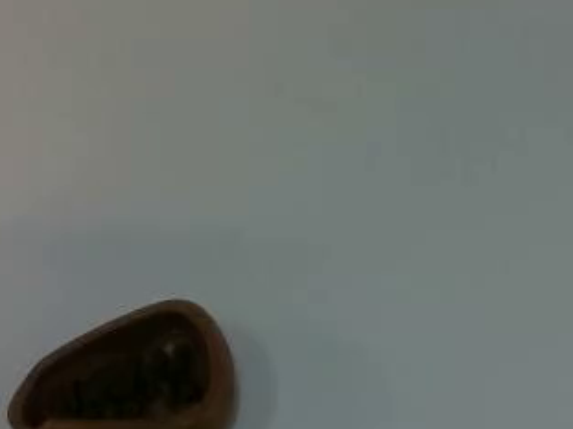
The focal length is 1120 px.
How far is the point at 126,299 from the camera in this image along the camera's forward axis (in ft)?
1.791

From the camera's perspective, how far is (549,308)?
0.508m

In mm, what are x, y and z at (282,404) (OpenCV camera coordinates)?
(-2, 83, 487)

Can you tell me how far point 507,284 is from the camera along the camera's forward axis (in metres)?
0.521

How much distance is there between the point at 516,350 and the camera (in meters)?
0.491

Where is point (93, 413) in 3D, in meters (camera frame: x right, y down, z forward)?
(-0.081, 0.084, 0.477)

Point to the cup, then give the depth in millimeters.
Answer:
(124,383), 487 millimeters

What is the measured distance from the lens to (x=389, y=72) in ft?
2.138

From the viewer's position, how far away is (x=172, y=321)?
49.6 cm

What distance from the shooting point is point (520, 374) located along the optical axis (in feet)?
1.580

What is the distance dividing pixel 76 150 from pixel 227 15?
5.54 inches

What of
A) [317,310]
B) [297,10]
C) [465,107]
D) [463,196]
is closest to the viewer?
[317,310]

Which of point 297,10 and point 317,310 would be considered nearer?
point 317,310

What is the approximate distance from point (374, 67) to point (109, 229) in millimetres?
183

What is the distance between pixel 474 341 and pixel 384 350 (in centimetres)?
4.1

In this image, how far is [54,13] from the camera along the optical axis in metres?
0.733

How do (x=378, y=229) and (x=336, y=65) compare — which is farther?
(x=336, y=65)

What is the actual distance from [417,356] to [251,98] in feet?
0.698
